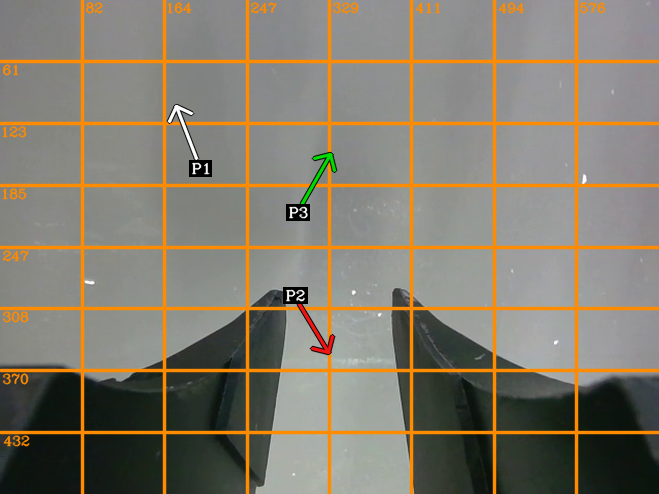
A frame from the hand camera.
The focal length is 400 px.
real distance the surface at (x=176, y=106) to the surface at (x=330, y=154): 7.4 centimeters.
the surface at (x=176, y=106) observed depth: 17.8 centimeters.
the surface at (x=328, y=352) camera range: 22.7 centimeters.
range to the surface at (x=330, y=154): 20.1 centimeters.
